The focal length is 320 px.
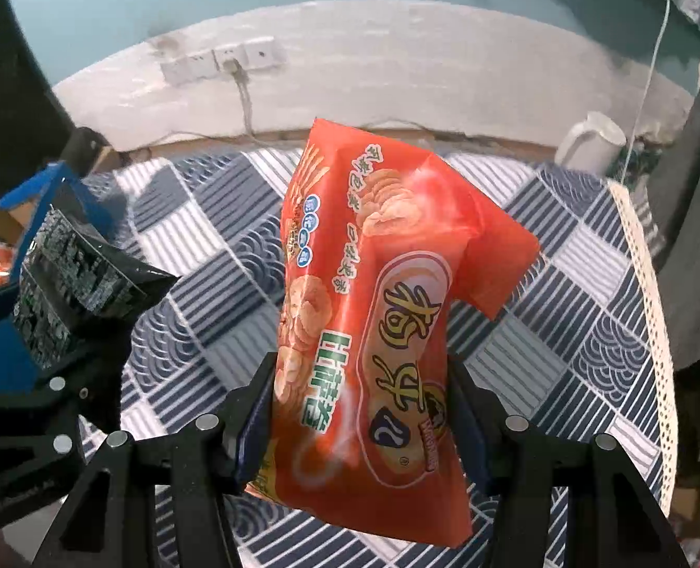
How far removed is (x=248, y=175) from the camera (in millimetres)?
302

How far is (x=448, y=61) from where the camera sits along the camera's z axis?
591 millimetres

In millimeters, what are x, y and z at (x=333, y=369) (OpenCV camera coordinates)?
(-5, 24, 88)

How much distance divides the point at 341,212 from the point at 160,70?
918mm

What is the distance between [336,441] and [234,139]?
0.974 metres

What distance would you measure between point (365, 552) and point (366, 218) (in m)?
0.219

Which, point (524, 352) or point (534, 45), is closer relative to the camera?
point (524, 352)

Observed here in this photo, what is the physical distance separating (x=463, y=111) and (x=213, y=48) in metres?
0.659

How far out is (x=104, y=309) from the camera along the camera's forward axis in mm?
101

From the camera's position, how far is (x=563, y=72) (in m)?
0.527

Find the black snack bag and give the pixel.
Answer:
(73,282)

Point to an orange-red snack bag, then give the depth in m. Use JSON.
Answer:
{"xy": [375, 319], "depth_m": 0.088}

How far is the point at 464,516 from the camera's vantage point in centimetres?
8.5

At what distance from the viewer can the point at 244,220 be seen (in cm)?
29.6

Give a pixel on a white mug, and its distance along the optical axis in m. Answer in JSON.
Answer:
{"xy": [590, 144], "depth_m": 0.546}

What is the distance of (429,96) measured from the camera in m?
0.692

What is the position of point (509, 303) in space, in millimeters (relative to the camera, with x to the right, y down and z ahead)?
(140, 17, 258)

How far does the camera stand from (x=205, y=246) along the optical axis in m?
0.286

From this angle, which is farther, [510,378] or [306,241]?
[510,378]

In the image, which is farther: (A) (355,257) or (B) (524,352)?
(B) (524,352)
